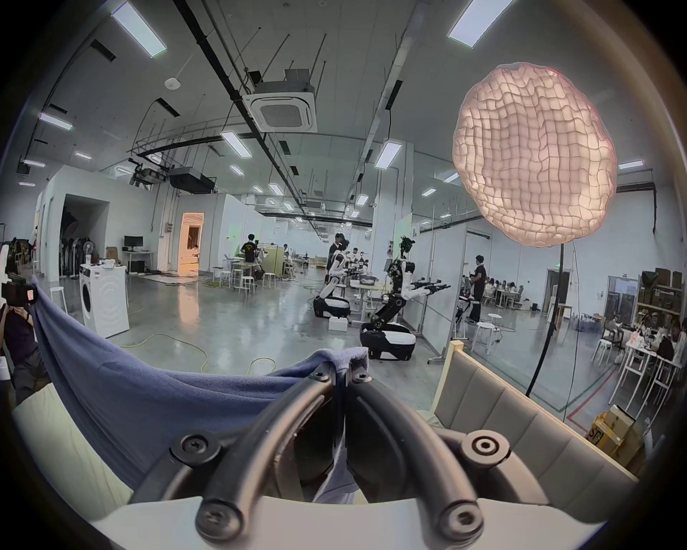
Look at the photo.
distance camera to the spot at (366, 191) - 6.50 m.
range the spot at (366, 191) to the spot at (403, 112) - 3.08 m.
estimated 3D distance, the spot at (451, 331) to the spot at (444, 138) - 5.03 m.
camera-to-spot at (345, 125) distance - 4.51 m.
